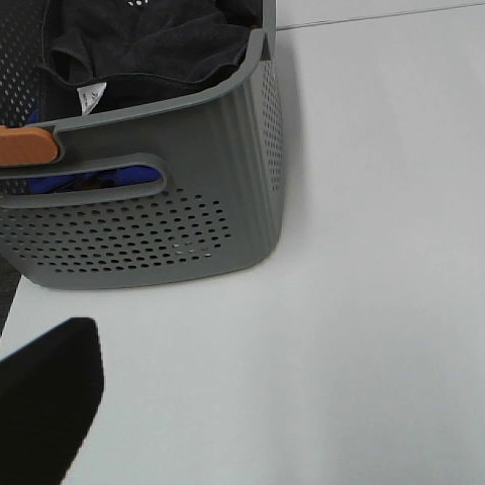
Is the grey basket at <181, 223> still farther away than 0.1 metres along the line the tool tip is pointing?
(A) No (B) Yes

(B) Yes

Which way is the grey basket at <181, 223> from the fingertips, left or right, and how far?
(A) right by 0.084 metres (B) left by 0.084 metres

(B) left by 0.084 metres

